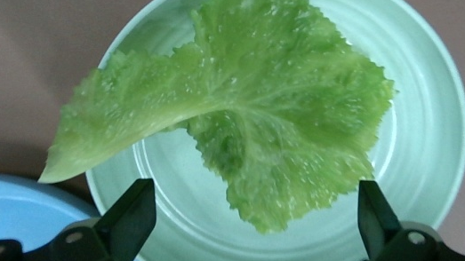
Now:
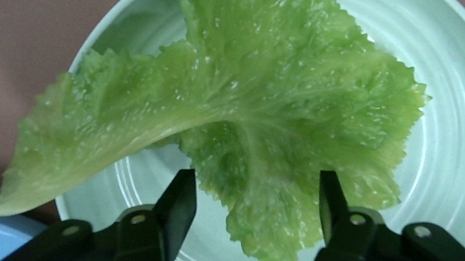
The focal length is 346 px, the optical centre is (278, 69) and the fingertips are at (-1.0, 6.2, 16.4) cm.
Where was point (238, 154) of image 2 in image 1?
[237, 137]
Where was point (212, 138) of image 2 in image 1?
[214, 124]
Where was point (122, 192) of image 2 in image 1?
[138, 168]
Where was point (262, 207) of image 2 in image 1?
[256, 181]
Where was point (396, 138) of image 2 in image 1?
[370, 126]
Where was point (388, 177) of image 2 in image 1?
[364, 158]
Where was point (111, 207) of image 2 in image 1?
[129, 180]
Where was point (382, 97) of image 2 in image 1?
[358, 91]
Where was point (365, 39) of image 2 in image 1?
[344, 42]
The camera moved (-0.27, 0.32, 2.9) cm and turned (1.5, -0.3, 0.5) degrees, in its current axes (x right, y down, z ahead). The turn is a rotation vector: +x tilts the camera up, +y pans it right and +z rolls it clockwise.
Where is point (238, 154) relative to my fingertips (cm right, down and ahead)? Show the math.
Same point in image 1: (237, 137)
Lens distortion: small
With the camera's turn undone = (237, 137) rotated by (-1.5, 0.3, -0.5) degrees = (239, 147)
Disparity in y = 147 − 154 = -7 px, too small to triangulate
Depth by eye ≈ 14.6 cm
Right of the camera = (x − centre x) × depth / focal length = (238 − 278) × 14.6 / 346 = -1.7 cm
Down from the camera = (y − centre y) × depth / focal length = (154 − 69) × 14.6 / 346 = 3.6 cm
Offset = (right, down, depth) − fingertips = (-1.7, 3.6, 14.6) − (-1.0, 6.2, 16.4) = (-0.7, -2.6, -1.8) cm
Between the fingers? no
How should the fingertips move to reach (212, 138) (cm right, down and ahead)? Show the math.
Same point in image 1: (214, 124)
Lens distortion: small
With the camera's turn undone = (214, 124) rotated by (-1.5, 0.3, -0.5) degrees = (216, 134)
Disparity in x = 216 − 212 = 4 px, too small to triangulate
Depth by eye ≈ 14.8 cm
Right of the camera = (x − centre x) × depth / focal length = (212 − 278) × 14.8 / 346 = -2.8 cm
Down from the camera = (y − centre y) × depth / focal length = (138 − 69) × 14.8 / 346 = 3.0 cm
Offset = (right, down, depth) − fingertips = (-2.8, 3.0, 14.8) − (-1.0, 6.2, 16.4) = (-1.8, -3.2, -1.6) cm
Between the fingers? no
